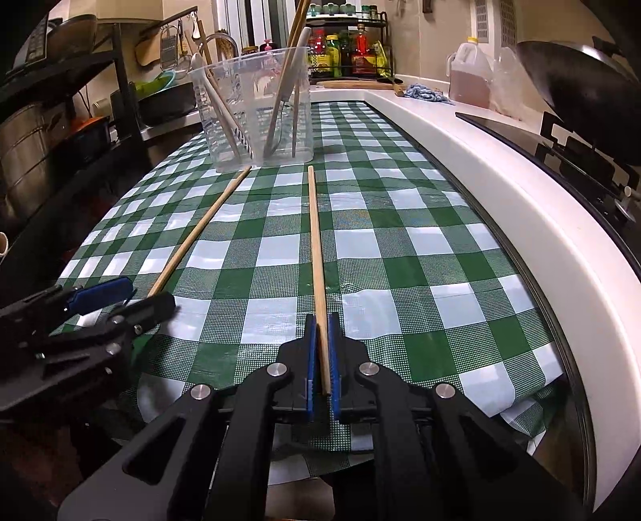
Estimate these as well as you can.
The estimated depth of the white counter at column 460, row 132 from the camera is 0.227 metres.
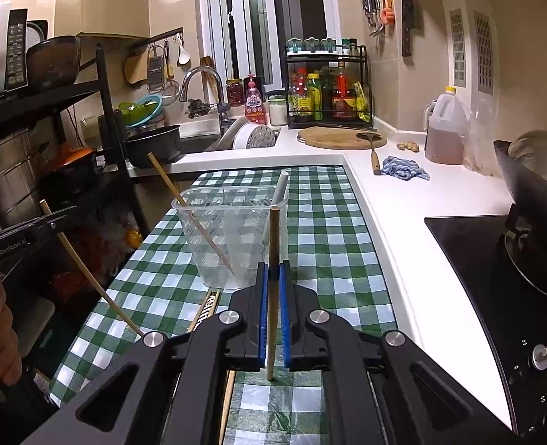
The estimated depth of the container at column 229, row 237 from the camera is 0.320 metres.
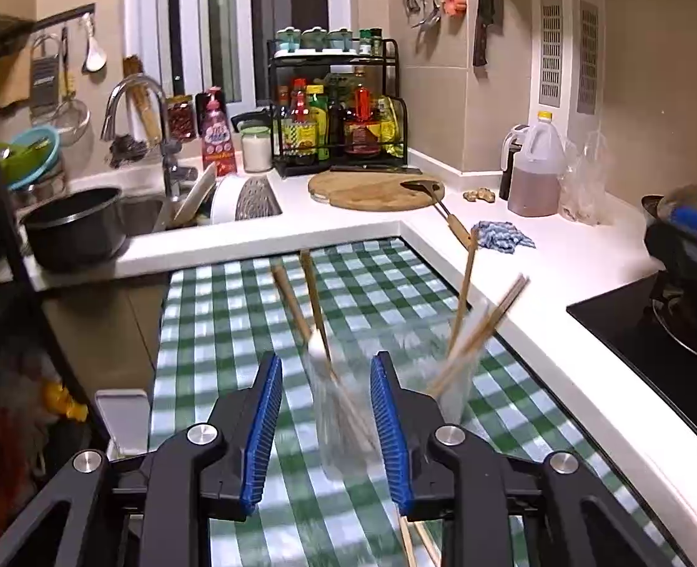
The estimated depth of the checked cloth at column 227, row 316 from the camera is 0.592 metres.
